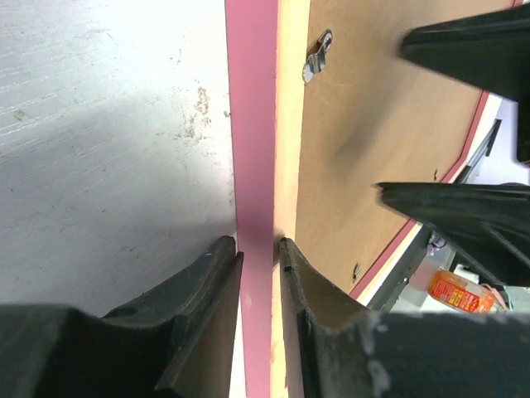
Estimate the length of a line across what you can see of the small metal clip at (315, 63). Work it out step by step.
True span ≈ 2.2 cm
Edge pixels: (308, 81), (329, 30)
Apparent span = √((329 − 308)² + (81 − 30)²) = 55 px
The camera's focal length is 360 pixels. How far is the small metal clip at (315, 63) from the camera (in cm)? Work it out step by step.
Distance from the camera = focal length × true span ÷ apparent span = 360 × 2.2 ÷ 55 = 14.4 cm
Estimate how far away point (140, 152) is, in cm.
10.3
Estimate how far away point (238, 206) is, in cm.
14.5
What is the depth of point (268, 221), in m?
0.14
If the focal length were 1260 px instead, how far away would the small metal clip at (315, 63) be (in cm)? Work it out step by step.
Distance from the camera = focal length × true span ÷ apparent span = 1260 × 2.2 ÷ 55 = 50.4 cm
